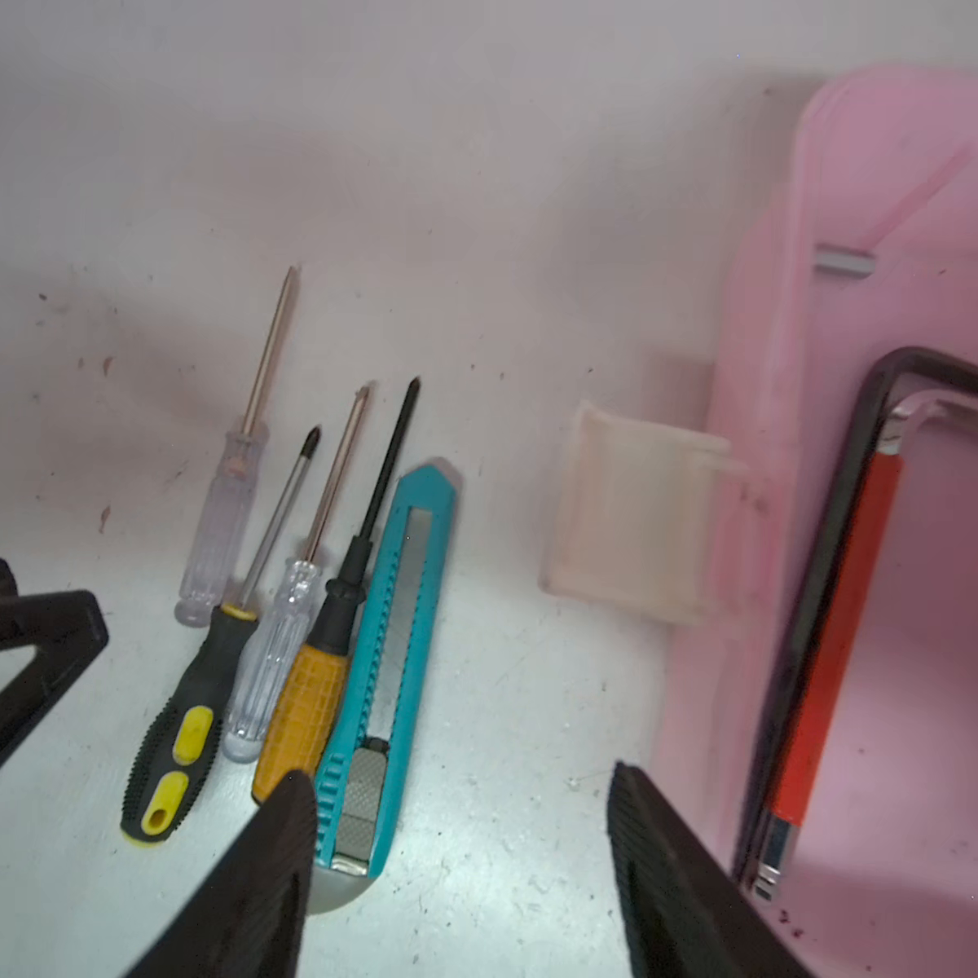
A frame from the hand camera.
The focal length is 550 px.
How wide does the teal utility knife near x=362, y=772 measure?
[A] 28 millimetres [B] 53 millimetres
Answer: A
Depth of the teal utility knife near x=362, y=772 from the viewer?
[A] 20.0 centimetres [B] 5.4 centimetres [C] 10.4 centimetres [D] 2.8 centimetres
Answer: A
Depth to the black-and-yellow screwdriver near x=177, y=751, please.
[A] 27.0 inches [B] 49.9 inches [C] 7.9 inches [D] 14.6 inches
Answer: C
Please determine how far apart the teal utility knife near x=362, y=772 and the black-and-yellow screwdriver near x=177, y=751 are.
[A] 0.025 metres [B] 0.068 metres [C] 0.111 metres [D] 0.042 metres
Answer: B
